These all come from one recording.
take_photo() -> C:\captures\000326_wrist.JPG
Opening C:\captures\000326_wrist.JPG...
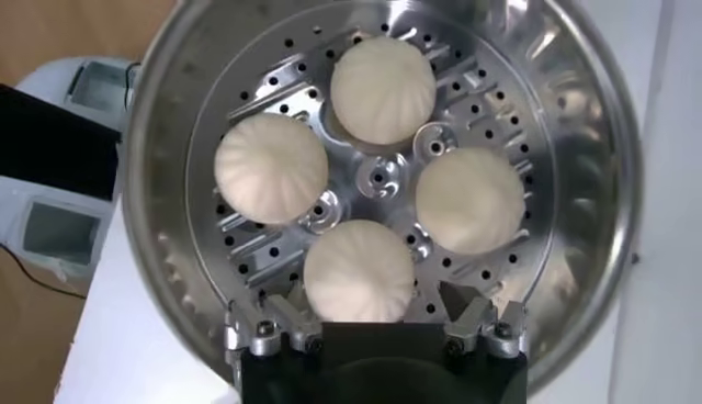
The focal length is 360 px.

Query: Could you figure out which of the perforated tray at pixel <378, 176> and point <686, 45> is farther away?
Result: Point <686, 45> is more distant.
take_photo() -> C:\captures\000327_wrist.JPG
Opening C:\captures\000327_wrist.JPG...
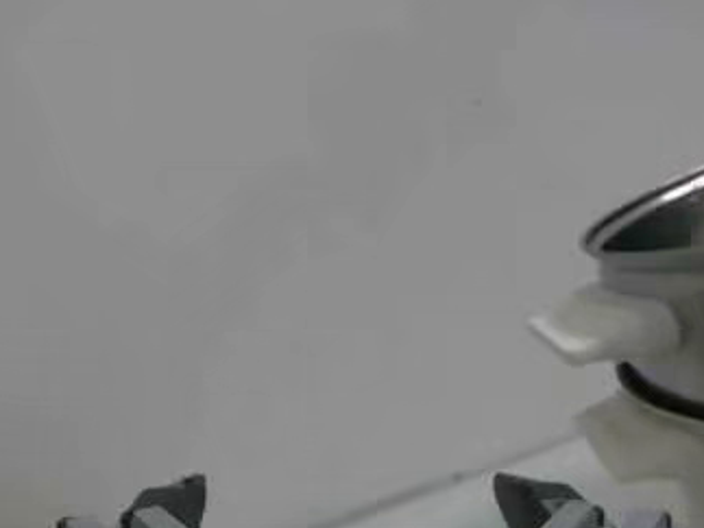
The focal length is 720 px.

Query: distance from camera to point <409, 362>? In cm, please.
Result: It's 67.1 centimeters away.
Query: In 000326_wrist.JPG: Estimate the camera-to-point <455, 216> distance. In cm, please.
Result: Depth: 23.8 centimeters.
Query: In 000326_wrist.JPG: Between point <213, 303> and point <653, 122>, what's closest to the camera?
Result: The closer one is point <213, 303>.
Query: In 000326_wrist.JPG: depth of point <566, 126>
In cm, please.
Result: 25.5 centimeters from the camera.
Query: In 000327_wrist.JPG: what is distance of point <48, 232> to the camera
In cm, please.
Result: Around 65.1 centimeters.
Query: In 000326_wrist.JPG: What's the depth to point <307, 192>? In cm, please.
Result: 23.2 centimeters, roughly.
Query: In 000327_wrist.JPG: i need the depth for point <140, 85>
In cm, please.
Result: Its depth is about 64.4 centimeters.
